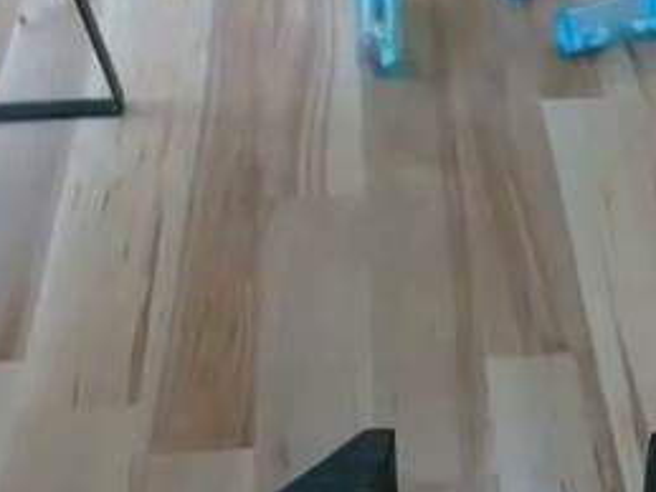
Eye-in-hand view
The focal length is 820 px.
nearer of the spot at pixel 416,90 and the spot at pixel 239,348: The spot at pixel 239,348.
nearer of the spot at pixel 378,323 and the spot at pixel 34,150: The spot at pixel 378,323.
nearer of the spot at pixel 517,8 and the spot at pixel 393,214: The spot at pixel 393,214.
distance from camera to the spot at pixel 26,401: 32 cm.
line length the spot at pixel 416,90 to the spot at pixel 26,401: 22 cm.
